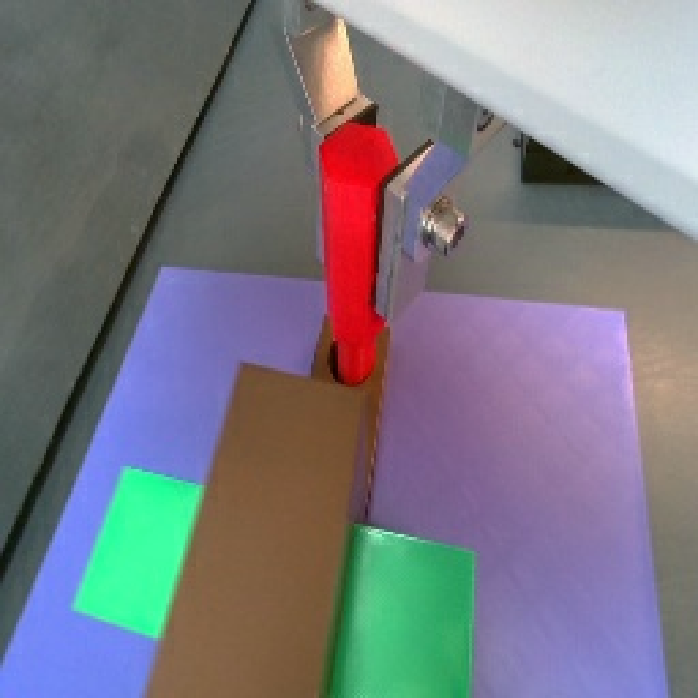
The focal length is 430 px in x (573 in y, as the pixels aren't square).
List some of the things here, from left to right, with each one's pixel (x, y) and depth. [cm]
- green square: [132, 573]; 11.2 cm
- brown box: [254, 601]; 8.5 cm
- green square: [404, 625]; 9.8 cm
- purple board: [511, 434]; 16.7 cm

